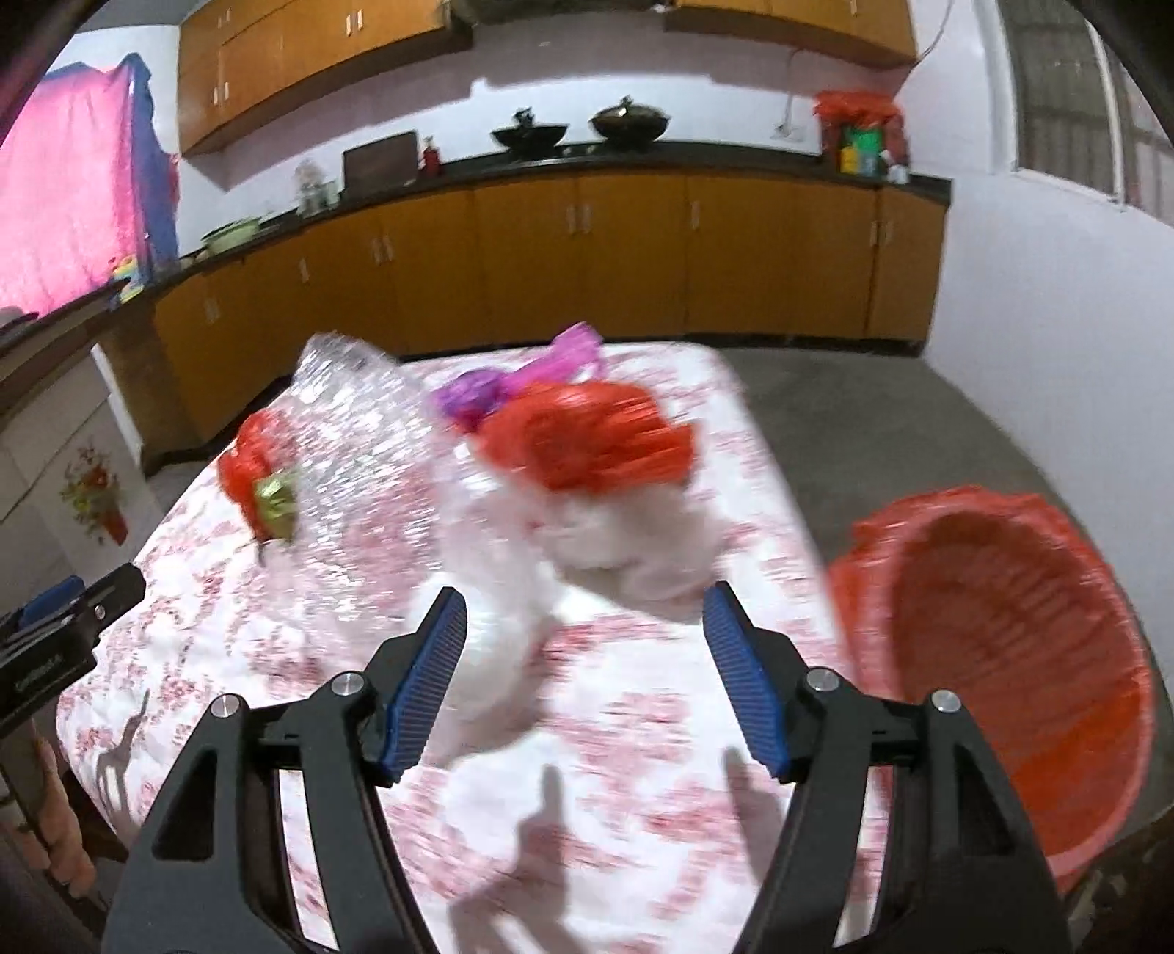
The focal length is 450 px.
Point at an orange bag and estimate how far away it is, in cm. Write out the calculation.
Location: (593, 435)
Edges: (586, 381), (586, 491)
Size in pixels = 491 - 381 = 110 px
True size ≈ 4.7 cm
Distance = focal length * true size / size in pixels = 450 * 4.7 / 110 = 19.2 cm
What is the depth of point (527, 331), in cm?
166.3
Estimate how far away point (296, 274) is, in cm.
147.2
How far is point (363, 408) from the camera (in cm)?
24.0
